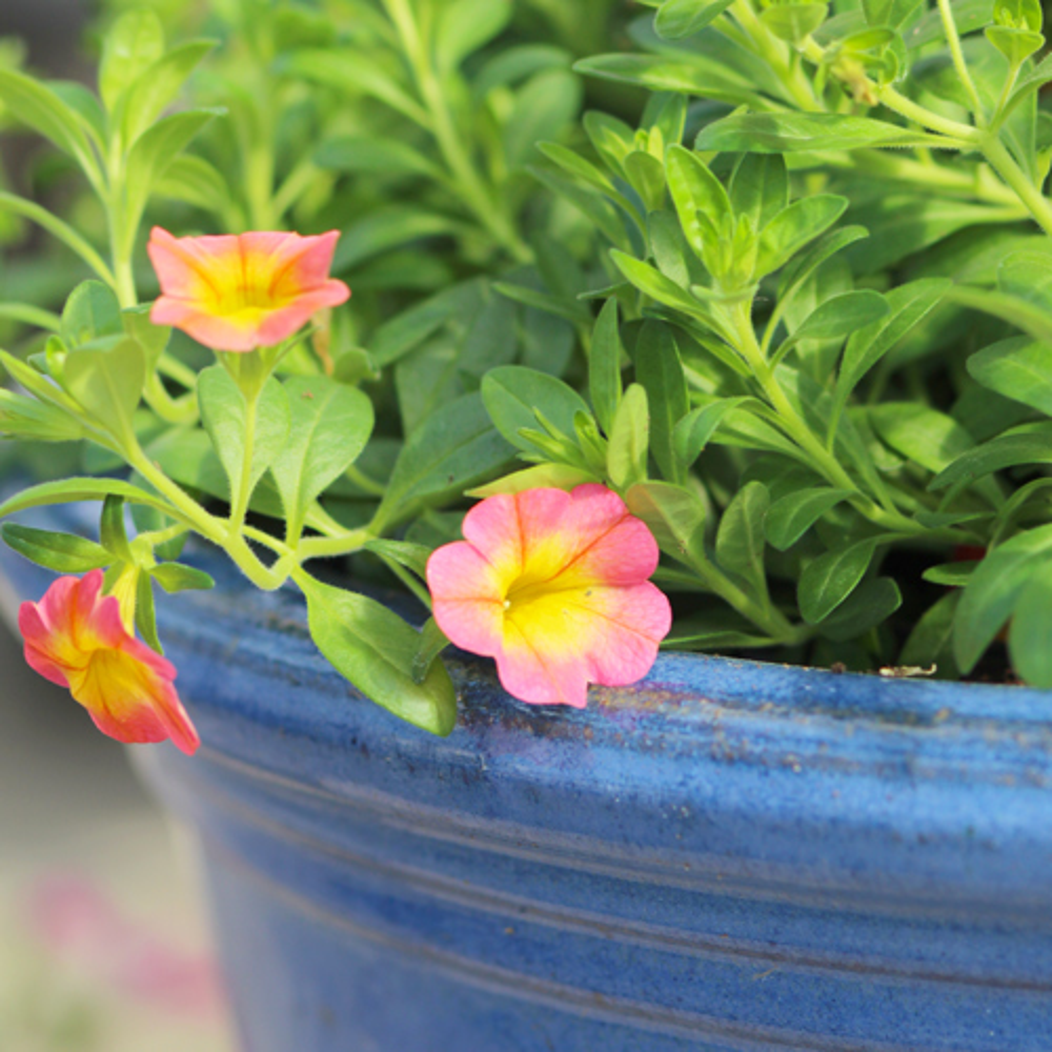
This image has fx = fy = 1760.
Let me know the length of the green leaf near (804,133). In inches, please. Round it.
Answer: Around 1 in, longest side.
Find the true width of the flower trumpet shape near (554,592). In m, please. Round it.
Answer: Roughly 0.03 m.
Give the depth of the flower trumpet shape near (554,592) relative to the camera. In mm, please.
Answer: It's about 203 mm away.
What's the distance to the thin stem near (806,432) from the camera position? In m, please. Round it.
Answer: Around 0.21 m.
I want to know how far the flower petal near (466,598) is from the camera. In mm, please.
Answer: Depth: 194 mm.
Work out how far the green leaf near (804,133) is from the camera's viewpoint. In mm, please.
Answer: The green leaf near (804,133) sits about 200 mm away.
